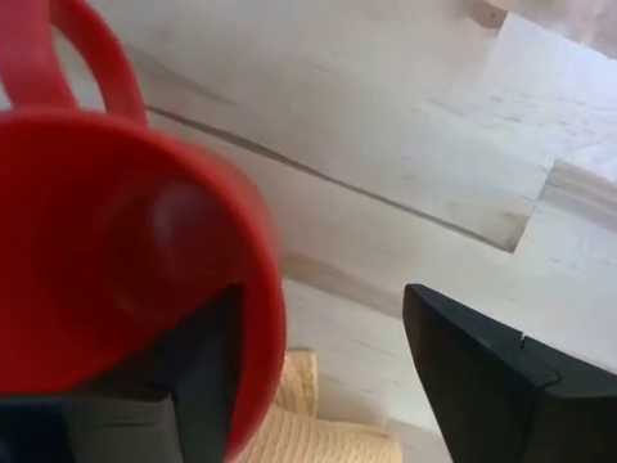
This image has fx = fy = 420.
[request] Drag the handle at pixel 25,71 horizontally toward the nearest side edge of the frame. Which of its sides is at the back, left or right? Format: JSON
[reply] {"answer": "right"}
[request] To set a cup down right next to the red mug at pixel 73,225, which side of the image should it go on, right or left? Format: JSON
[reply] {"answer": "left"}
